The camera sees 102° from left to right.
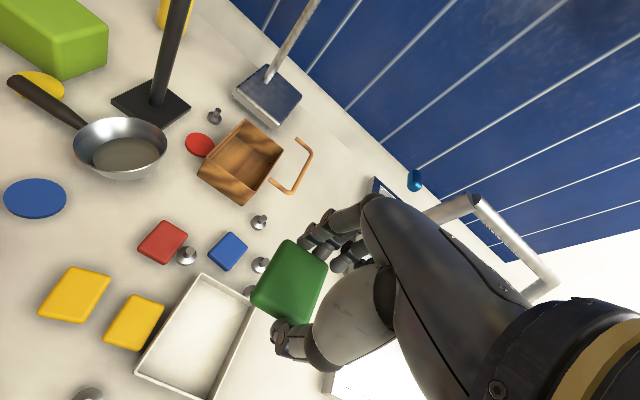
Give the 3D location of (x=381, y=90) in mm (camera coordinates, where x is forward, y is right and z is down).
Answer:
(835, 199, -355)

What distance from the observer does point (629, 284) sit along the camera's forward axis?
111.5cm

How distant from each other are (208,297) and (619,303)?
5.922 ft

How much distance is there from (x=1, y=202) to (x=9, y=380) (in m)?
0.19

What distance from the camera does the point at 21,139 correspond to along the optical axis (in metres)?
0.34

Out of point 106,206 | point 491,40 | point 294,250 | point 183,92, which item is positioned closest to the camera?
point 294,250

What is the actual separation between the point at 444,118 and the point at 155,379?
93.5 cm

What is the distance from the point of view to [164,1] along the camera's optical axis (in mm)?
514

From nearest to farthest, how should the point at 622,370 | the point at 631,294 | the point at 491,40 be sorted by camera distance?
the point at 622,370, the point at 491,40, the point at 631,294

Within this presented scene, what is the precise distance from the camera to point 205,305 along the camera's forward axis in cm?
37.6

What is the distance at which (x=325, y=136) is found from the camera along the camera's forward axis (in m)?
0.77

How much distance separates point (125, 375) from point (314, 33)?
875mm

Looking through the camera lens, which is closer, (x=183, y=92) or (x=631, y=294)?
(x=183, y=92)

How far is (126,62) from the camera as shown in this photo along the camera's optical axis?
18.74 inches

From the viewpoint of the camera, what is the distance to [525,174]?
2.941 feet

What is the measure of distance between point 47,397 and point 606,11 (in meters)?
1.16

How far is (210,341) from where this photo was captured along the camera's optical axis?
36.0cm

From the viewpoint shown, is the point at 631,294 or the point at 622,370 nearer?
the point at 622,370

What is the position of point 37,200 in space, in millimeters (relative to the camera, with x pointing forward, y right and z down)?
(312, -342, 1)

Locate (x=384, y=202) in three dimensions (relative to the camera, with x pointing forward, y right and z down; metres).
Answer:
(0.128, 0.032, 0.001)

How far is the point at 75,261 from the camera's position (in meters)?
0.31

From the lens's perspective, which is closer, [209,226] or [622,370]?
[622,370]
